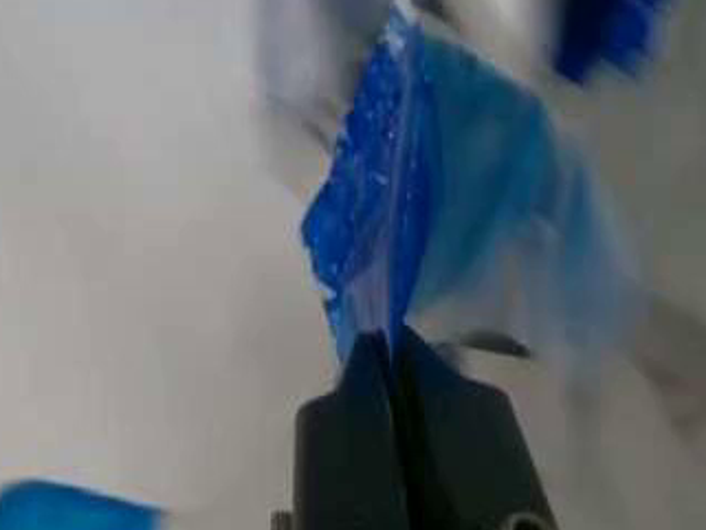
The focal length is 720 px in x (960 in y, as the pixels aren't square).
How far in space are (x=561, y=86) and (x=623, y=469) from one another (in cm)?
25.3

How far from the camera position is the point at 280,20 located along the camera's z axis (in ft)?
1.319

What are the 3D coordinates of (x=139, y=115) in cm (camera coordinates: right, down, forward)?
(-13.7, -7.1, 45.9)

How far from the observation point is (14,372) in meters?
0.592

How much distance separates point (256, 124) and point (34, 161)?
0.168 metres

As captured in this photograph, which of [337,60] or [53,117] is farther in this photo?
[53,117]

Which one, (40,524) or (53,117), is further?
(53,117)

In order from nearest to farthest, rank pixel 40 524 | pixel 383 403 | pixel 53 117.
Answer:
pixel 383 403, pixel 40 524, pixel 53 117

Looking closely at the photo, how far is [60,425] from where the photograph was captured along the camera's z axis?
2.017ft

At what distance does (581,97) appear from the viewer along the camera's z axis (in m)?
0.361

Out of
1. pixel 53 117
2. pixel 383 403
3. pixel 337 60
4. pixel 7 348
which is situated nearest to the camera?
pixel 383 403

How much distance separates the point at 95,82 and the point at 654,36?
1.053 feet

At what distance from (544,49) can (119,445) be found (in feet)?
1.520

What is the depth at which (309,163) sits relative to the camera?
17.35 inches

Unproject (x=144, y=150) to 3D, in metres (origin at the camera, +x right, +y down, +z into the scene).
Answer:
(-0.138, -0.056, 0.472)

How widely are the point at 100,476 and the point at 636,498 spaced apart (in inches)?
18.14

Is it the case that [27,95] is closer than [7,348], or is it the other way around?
[27,95]

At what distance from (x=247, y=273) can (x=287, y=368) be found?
6.9 centimetres

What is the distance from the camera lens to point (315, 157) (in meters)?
0.437

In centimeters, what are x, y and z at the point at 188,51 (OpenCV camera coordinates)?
(-10.0, -9.5, 43.5)

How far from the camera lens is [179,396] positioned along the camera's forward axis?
1.887 ft

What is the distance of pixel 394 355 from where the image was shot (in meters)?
0.133

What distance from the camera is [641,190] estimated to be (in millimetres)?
364
